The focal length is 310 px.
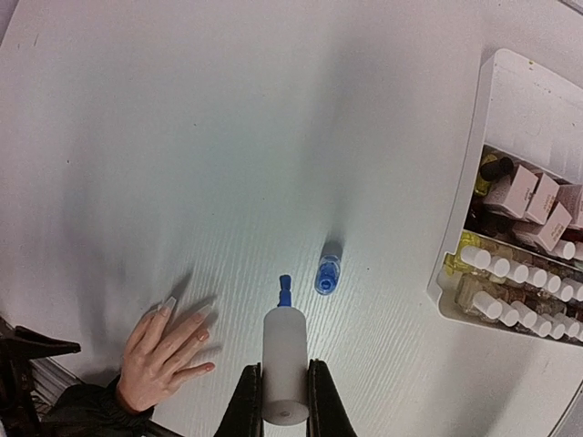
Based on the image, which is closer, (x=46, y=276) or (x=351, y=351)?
(x=351, y=351)

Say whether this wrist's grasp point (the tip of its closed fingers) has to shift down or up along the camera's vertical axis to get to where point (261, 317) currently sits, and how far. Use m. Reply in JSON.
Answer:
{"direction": "down", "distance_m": 0.050}

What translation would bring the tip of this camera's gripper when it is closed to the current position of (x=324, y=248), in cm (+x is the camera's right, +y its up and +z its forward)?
(3.9, 2.3, 20.7)

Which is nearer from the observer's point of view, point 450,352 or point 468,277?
point 468,277

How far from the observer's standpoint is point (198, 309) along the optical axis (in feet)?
1.076

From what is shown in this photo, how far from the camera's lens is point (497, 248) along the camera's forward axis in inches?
9.31

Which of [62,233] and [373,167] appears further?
[62,233]

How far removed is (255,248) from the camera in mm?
311

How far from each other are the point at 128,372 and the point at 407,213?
1.179 ft

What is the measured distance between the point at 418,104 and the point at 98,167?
1.217 feet

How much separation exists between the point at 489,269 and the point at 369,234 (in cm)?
11.8

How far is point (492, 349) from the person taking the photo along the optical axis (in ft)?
0.903

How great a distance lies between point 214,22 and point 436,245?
339 mm

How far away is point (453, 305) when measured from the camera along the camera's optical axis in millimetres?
267

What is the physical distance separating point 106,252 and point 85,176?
4.05 inches

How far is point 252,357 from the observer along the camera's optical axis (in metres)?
0.321

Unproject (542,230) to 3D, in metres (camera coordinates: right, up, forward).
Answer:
(0.212, -0.010, 0.198)

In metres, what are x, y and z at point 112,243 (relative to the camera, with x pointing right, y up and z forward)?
(-0.211, -0.030, 0.343)

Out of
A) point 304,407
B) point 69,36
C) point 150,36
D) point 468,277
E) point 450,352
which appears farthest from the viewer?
point 69,36

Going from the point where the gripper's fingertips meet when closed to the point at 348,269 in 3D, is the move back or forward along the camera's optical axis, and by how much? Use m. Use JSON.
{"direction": "forward", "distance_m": 0.204}

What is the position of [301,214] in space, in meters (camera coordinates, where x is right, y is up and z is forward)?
(0.016, 0.005, 0.301)

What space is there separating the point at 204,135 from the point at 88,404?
1.227 ft

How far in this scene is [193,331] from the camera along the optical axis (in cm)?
30.2

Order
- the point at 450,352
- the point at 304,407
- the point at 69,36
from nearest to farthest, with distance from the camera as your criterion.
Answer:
the point at 304,407 < the point at 450,352 < the point at 69,36

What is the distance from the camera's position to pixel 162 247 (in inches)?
12.98

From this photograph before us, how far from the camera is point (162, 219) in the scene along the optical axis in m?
0.327

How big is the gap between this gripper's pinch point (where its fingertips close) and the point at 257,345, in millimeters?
243
